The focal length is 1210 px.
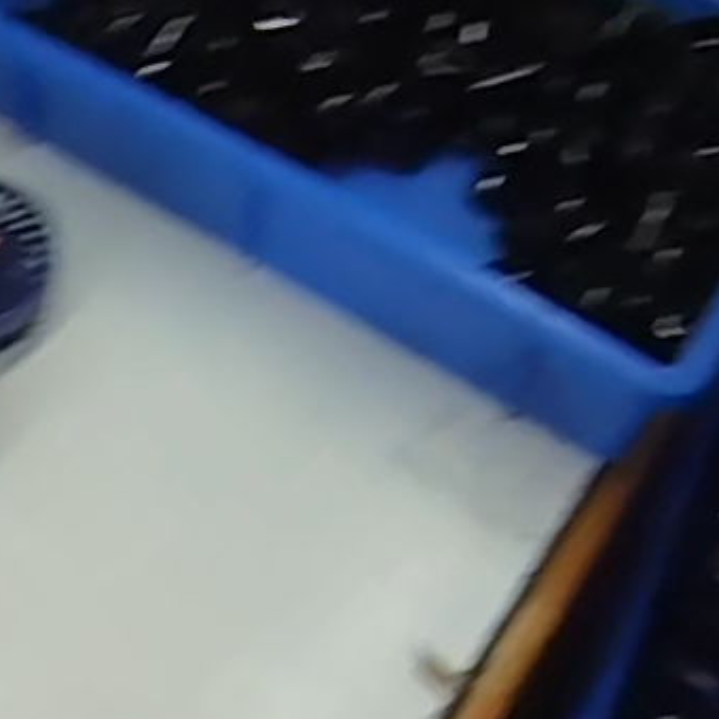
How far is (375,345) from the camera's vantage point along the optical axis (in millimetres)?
586

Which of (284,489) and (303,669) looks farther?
(284,489)

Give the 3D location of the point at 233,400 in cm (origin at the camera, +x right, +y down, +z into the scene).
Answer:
(-6.1, 2.0, 58.2)

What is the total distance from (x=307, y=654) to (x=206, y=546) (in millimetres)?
70

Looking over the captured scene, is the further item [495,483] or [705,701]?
[705,701]

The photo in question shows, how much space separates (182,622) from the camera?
49.1 cm

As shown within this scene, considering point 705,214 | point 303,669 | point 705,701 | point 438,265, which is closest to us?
point 303,669

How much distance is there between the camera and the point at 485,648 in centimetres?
49.7

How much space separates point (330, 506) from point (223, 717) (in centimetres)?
11.2

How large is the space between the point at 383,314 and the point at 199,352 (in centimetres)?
9.4

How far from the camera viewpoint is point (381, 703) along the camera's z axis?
0.475m

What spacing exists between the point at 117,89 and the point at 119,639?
0.862 feet

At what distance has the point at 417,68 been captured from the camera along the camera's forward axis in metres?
0.656

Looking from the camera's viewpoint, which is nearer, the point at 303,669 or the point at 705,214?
the point at 303,669

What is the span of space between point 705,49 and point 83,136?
0.328m

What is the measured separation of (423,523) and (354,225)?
13.6cm

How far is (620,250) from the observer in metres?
0.603

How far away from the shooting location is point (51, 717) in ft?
1.494

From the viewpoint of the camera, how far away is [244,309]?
59.8 cm

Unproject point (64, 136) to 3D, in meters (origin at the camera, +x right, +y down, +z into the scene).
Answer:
(-0.156, -0.118, 0.625)

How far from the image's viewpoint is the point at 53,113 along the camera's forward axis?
61.8 centimetres

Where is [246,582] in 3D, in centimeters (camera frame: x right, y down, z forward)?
(-4.8, 9.4, 50.8)

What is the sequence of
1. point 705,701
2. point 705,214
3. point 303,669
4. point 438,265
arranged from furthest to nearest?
1. point 705,701
2. point 705,214
3. point 438,265
4. point 303,669
